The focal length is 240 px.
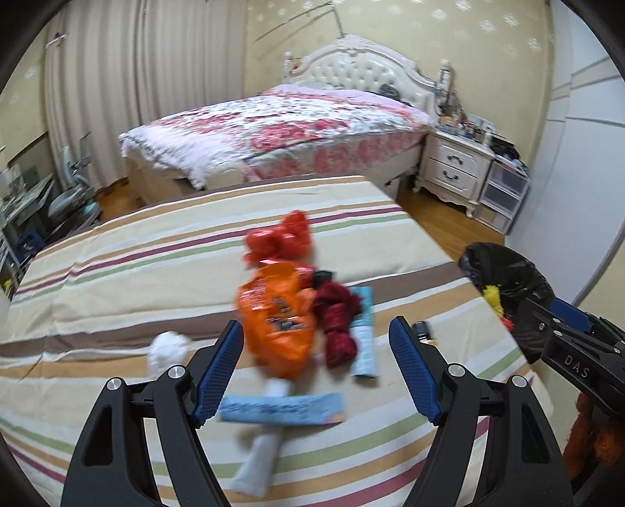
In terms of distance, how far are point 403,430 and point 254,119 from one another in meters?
1.097

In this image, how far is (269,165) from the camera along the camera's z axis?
605mm

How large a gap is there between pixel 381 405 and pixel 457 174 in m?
1.817

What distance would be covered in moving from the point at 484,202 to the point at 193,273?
1947mm

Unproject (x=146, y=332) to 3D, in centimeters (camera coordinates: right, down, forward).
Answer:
(-16.5, 6.9, 18.4)

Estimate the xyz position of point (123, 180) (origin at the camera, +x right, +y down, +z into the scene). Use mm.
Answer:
(-2173, -918, 1935)

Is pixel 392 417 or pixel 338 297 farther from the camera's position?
pixel 338 297

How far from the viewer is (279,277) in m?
0.196

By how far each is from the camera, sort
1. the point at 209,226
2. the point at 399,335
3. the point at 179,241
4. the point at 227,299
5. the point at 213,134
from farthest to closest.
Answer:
the point at 213,134 → the point at 209,226 → the point at 179,241 → the point at 227,299 → the point at 399,335

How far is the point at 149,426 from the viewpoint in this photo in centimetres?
12.1

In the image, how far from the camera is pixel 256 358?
0.180 m

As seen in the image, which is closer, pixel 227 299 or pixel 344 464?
pixel 344 464

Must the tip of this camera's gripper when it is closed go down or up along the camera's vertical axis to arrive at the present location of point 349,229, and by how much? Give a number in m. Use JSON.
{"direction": "up", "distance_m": 0.077}

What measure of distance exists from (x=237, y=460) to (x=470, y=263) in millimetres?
466

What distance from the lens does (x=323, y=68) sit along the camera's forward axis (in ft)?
6.308

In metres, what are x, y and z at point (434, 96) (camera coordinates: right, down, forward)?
(1.006, -1.401, 1.480)

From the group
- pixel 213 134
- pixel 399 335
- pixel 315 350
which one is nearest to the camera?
pixel 399 335

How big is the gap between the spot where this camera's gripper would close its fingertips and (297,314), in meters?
0.054

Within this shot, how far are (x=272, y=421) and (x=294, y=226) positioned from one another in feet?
0.598

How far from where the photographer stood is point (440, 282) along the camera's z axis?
0.804 feet

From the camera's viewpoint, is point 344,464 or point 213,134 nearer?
point 344,464

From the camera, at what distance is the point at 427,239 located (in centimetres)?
30.1

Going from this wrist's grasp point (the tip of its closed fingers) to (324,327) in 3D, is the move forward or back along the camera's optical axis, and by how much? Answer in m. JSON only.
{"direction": "forward", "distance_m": 0.054}

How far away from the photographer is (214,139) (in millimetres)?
583

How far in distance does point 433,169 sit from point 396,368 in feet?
5.954

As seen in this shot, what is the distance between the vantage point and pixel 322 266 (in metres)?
0.258

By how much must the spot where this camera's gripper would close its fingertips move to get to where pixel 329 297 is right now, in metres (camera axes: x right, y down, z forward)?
(0.011, -0.005, 0.065)
